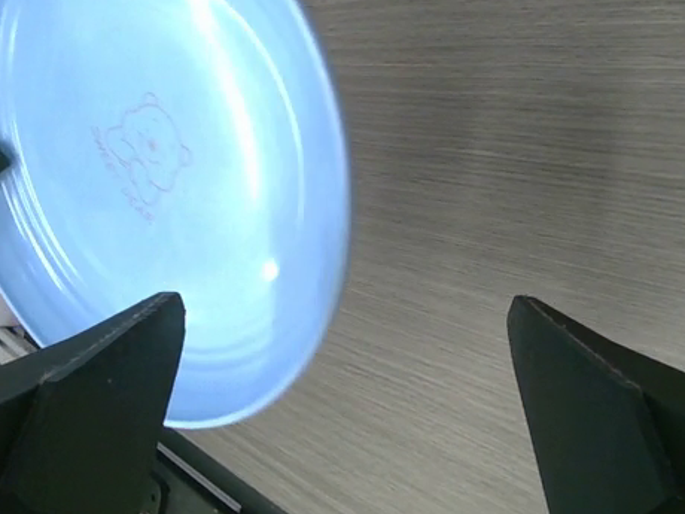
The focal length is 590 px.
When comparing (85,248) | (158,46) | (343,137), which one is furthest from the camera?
(85,248)

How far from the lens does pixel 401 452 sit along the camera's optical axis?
37.5cm

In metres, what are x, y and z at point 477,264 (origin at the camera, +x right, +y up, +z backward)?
(0.079, -0.004, -0.342)

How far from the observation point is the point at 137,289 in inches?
9.44

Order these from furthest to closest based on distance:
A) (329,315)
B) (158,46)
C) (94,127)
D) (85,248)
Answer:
(85,248)
(94,127)
(158,46)
(329,315)

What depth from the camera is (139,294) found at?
9.42 inches

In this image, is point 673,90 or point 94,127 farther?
point 673,90

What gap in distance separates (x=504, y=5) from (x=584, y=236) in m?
0.143

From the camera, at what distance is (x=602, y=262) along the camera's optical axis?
29.7 centimetres

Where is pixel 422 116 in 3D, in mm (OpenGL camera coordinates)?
(51, 89, -367)

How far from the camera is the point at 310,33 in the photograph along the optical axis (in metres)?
0.142

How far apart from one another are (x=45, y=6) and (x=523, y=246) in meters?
0.254

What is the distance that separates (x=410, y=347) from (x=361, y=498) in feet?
0.363

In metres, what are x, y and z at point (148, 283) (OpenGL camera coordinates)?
(-0.078, -0.011, -0.236)

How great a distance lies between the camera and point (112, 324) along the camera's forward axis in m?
0.119

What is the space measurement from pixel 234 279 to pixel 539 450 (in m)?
0.121

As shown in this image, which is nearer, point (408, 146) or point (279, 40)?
point (279, 40)

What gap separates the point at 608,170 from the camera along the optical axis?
0.295 metres

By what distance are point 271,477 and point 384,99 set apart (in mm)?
292

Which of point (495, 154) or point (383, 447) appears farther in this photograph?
point (383, 447)

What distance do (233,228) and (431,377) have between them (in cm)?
20.2

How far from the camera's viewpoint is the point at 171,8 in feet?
0.594

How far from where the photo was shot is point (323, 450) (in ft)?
1.368
